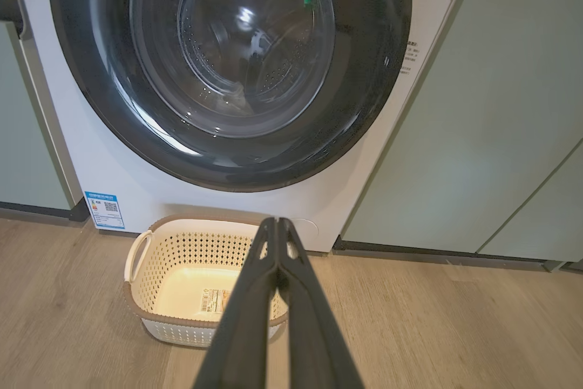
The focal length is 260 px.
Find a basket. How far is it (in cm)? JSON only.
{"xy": [182, 280], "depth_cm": 59.0}
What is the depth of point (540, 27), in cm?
36.5
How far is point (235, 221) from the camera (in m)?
0.58
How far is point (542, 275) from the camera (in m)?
0.81
